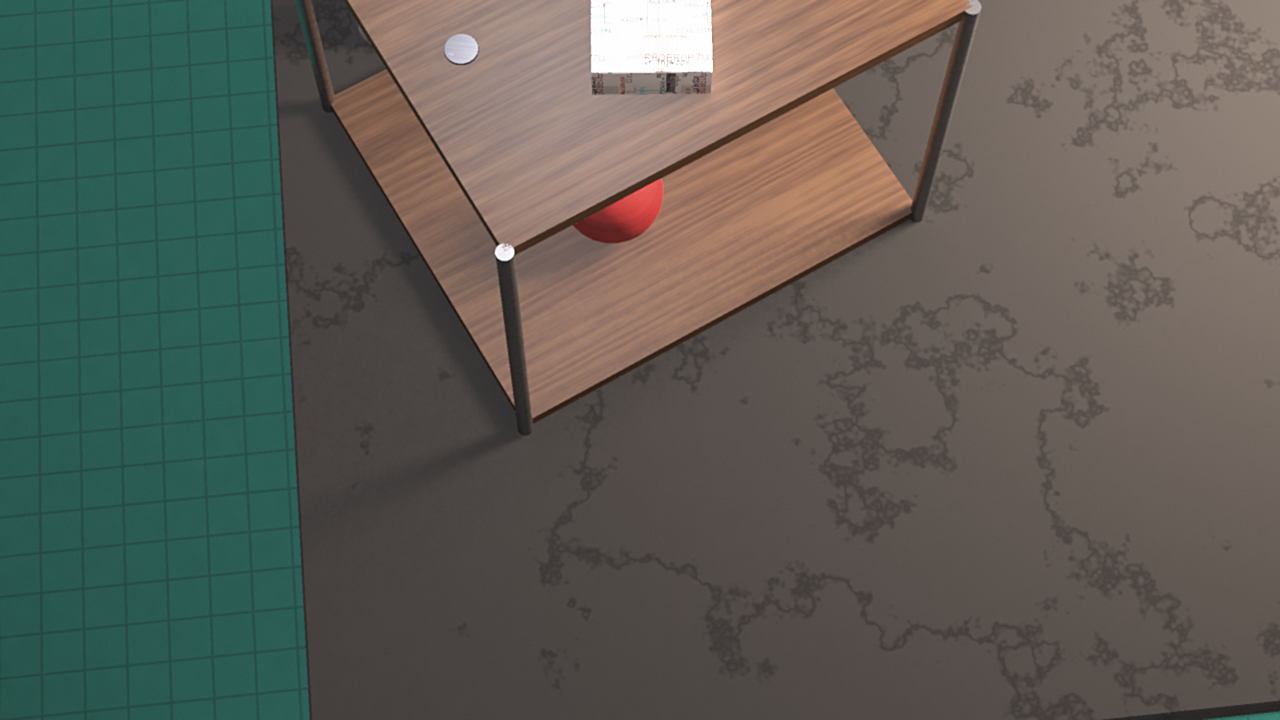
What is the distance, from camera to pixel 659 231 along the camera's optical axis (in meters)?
1.748

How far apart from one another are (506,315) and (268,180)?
133.8 cm

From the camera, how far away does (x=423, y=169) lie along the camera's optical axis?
5.798 feet

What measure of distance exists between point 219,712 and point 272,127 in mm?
727

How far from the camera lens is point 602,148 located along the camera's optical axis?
1.440 metres

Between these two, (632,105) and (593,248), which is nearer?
(632,105)

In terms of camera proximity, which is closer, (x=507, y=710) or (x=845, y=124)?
(x=507, y=710)

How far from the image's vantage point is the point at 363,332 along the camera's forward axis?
5.671 ft

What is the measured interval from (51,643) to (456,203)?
1039 millimetres

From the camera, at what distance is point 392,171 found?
1.766m

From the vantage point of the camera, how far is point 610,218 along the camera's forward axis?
168.9 centimetres

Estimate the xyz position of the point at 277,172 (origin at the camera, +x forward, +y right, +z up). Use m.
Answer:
(2.770, -0.439, 0.227)

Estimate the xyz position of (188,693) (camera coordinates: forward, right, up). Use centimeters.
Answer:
(252.6, -49.9, -36.9)

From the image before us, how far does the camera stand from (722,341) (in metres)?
1.727

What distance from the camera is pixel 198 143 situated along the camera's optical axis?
2.785 meters

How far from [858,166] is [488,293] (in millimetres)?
304

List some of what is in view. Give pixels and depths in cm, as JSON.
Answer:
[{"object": "coin", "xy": [461, 49], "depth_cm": 146.5}]

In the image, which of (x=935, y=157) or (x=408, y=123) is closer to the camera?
(x=935, y=157)
